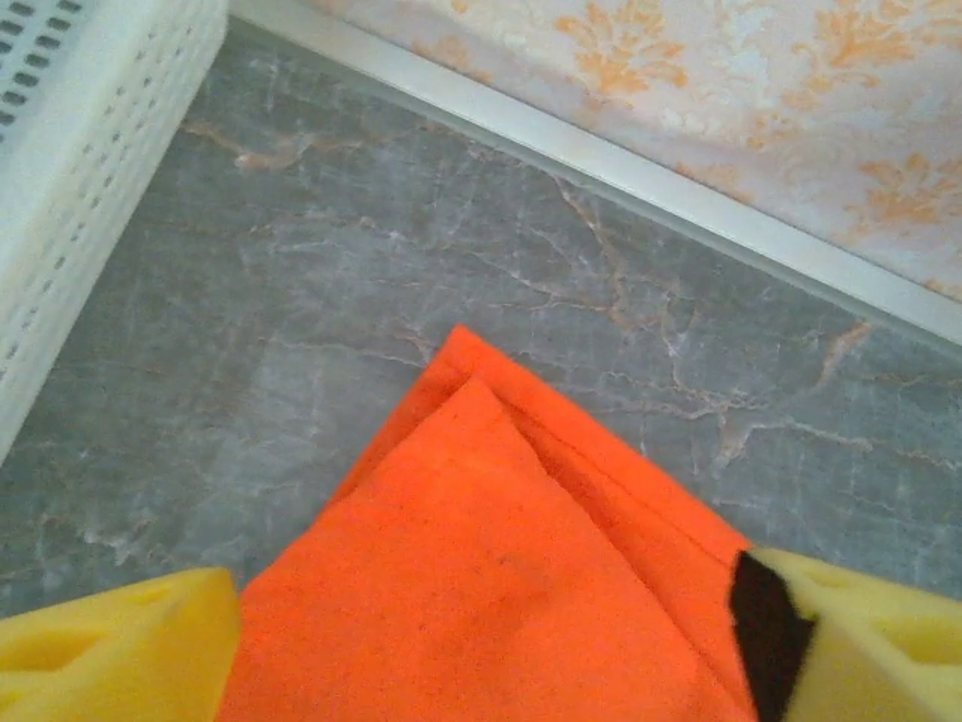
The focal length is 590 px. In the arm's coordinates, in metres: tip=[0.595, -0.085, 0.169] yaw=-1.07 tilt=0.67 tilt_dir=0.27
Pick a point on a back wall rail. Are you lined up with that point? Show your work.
Back wall rail: at (602, 143)
Spot straight below the gripper: (421, 524)
Error right in the picture ~ 0.082 m
Error up in the picture ~ 0.169 m
Picture right, in the arm's axes = (cos(yaw), sin(yaw)) = (cos(-1.07), sin(-1.07)) = (0.480, -0.877)
Picture up, in the arm's axes = (-sin(yaw), cos(yaw)) = (0.877, 0.480)
Move = error right * picture right + error up * picture up = 0.082 * (0.480, -0.877) + 0.169 * (0.877, 0.480) = (0.188, 0.009) m
Target = tip + move = (0.595, -0.085) + (0.188, 0.009) = (0.783, -0.076) m
Distance to move = sqrt(0.188**2 + 0.009**2) = 0.188 m
Lined up (within 0.02 m)? 0.188 >= 0.02, so no
